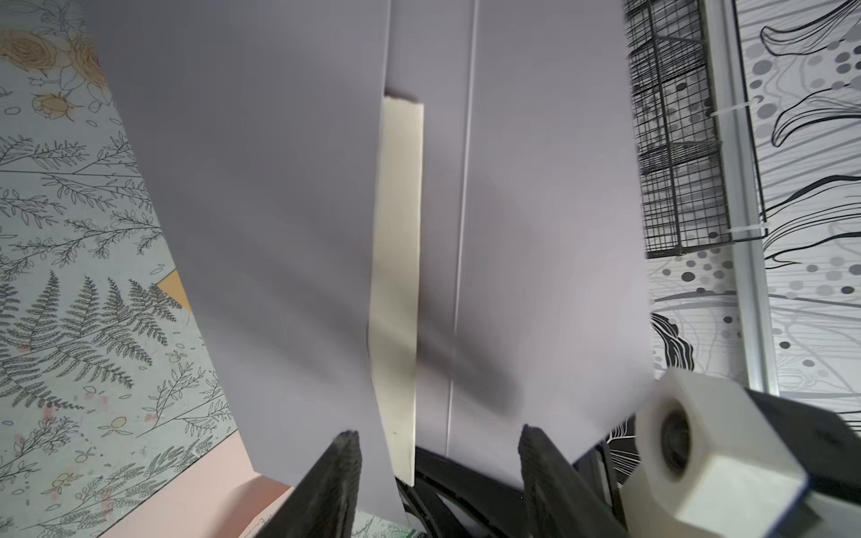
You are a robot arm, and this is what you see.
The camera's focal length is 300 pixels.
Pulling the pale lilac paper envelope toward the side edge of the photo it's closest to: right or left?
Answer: left
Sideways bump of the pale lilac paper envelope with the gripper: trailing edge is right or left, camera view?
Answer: right
